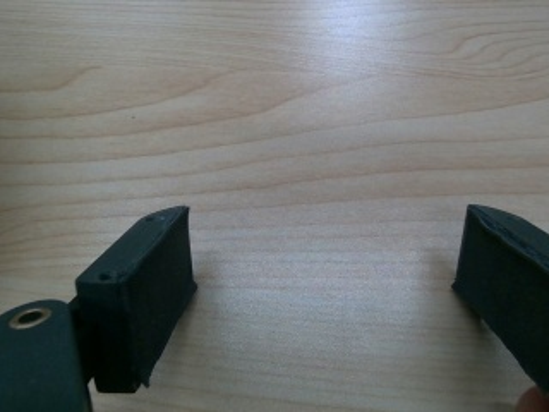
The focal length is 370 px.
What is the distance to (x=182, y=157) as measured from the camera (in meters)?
0.128

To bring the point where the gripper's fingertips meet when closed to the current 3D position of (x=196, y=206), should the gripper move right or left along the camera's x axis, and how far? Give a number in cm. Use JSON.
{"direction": "left", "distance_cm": 3.9}

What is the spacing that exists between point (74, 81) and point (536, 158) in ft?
0.564

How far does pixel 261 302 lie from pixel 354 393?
0.033 meters

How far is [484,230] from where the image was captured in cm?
7.6

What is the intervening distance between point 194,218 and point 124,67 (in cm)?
7.7

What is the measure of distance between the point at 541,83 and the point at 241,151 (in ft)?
0.390

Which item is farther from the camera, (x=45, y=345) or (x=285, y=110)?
(x=285, y=110)

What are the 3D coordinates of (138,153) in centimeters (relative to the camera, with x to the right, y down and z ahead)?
(-4.6, -1.8, 12.9)

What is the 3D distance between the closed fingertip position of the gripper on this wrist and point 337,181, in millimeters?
18

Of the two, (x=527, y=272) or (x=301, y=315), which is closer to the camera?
(x=527, y=272)

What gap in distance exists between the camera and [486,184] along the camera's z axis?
117 mm

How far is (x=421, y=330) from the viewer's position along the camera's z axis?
97 millimetres

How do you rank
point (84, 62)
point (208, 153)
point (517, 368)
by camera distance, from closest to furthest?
point (517, 368) < point (208, 153) < point (84, 62)

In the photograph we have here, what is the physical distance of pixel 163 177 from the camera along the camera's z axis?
124 mm

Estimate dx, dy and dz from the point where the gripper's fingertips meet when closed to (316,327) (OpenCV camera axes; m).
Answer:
(-0.004, 0.026, -0.013)

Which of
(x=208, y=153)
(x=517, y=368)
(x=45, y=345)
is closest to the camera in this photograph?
(x=45, y=345)

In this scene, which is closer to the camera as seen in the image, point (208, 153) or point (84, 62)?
point (208, 153)

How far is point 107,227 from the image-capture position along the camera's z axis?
0.116m

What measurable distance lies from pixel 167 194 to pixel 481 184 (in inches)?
3.99

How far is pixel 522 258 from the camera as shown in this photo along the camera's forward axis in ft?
0.217

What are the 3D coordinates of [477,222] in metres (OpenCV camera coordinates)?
(0.044, 0.004, 0.079)

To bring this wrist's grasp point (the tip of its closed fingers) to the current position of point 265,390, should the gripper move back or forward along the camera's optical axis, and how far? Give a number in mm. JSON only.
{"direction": "back", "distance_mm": 20}

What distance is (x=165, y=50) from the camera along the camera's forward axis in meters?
0.155

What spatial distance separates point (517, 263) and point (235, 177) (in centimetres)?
8.3

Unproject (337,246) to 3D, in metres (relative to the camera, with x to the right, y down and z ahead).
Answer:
(0.019, 0.012, 0.109)

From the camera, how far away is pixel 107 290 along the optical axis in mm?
63
